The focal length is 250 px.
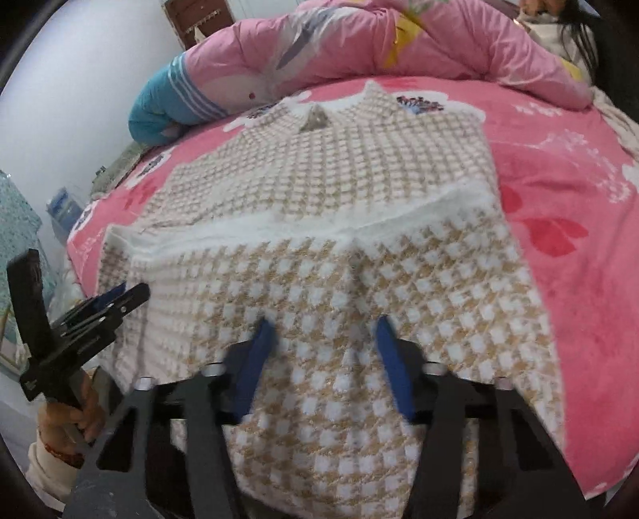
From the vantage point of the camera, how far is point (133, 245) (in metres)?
0.214

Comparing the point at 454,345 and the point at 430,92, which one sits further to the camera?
the point at 430,92

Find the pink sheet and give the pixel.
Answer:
(559, 199)

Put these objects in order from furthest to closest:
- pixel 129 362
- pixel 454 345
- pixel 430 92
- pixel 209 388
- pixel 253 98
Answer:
1. pixel 253 98
2. pixel 430 92
3. pixel 129 362
4. pixel 454 345
5. pixel 209 388

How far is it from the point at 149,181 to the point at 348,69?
1.824 ft

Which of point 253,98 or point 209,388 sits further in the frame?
point 253,98

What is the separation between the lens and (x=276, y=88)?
538mm

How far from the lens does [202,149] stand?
473 mm

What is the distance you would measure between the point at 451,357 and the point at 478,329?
18 millimetres

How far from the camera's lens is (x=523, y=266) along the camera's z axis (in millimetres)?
96

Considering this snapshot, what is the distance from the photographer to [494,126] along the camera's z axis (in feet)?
0.763

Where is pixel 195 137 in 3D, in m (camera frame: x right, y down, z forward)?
(-0.389, -0.373, 0.585)

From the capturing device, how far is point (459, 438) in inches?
1.68

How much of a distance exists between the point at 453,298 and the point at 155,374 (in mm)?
191

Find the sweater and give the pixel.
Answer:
[340, 168]

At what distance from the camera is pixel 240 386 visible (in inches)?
2.71

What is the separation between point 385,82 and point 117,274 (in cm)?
57.7

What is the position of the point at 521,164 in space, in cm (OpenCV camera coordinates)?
(20.6, -10.3, 18.2)

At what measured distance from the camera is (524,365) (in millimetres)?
75
